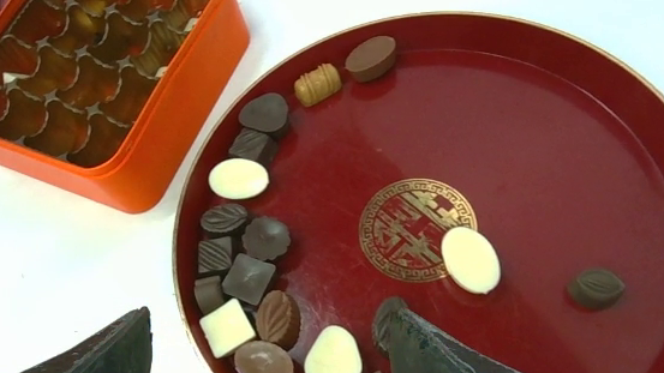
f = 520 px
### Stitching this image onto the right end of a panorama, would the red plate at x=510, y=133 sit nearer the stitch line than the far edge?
no

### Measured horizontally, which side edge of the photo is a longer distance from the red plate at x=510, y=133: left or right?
left

